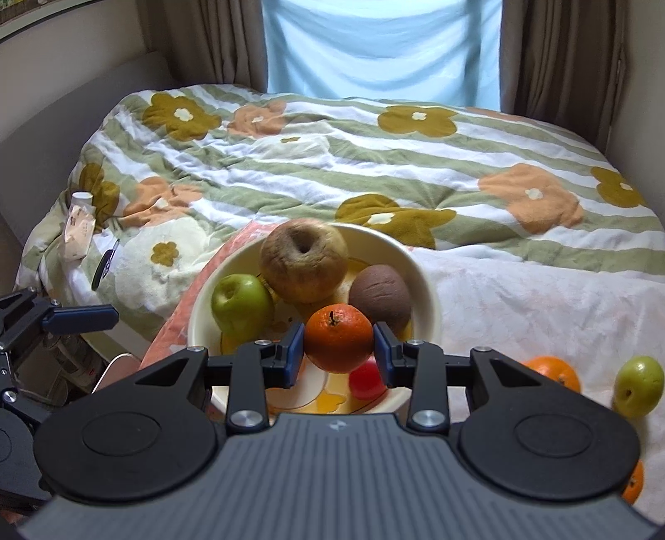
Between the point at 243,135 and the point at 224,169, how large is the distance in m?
0.209

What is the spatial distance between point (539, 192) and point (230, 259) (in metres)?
0.730

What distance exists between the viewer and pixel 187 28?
105.0 cm

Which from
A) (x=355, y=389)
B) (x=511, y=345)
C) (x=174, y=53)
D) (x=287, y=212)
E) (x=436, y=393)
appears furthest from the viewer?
(x=174, y=53)

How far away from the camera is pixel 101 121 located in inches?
34.58

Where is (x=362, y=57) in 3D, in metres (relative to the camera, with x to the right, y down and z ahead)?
(0.122, -0.917, 1.227)

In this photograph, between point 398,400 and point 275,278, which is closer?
point 398,400

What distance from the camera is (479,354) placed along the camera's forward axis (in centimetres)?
9.0

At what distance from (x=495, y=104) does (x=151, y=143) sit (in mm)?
1492

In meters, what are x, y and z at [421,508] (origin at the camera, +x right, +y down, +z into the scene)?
(0.012, 0.037, 0.033)

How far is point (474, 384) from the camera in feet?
0.271

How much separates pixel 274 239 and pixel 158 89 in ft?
4.794

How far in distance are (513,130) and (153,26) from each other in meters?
1.694

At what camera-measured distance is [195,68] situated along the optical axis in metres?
1.212

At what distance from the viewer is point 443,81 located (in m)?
1.214

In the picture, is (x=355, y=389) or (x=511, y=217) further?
(x=511, y=217)

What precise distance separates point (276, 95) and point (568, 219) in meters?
1.178

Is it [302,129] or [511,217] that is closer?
[511,217]

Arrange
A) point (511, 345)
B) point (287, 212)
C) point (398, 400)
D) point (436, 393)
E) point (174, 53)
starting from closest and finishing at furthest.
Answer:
point (436, 393)
point (398, 400)
point (511, 345)
point (287, 212)
point (174, 53)

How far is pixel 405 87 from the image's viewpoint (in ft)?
4.187

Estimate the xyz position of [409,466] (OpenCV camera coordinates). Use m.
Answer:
(0.012, 0.035, 0.042)

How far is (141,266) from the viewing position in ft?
1.870

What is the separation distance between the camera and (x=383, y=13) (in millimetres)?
1052
